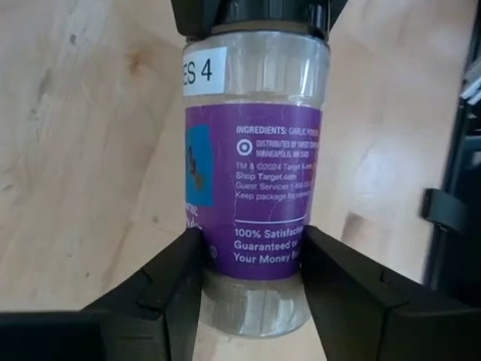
Distance between end-effector fingertips and the cap at (204, 9) in cm? Number only. -> 6.9
How far is the bottle at (256, 53) from where the fingertips are in cm? Number only. -> 5.7
